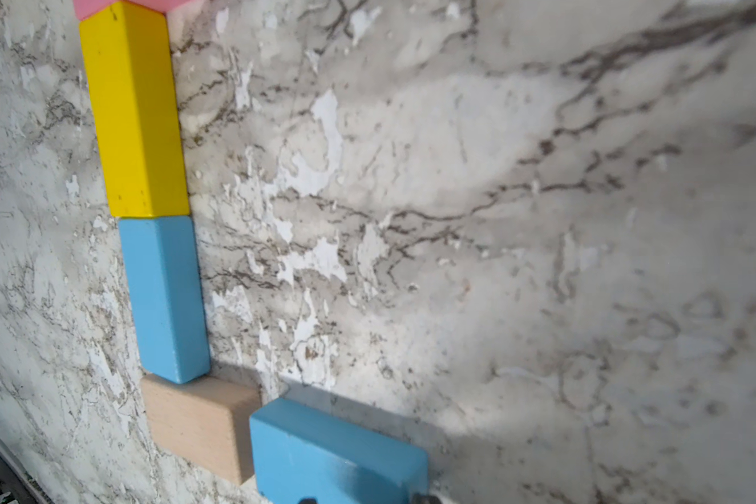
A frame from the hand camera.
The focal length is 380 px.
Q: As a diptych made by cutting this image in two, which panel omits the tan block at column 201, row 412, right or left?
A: Right.
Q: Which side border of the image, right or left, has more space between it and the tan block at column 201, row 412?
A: Right.
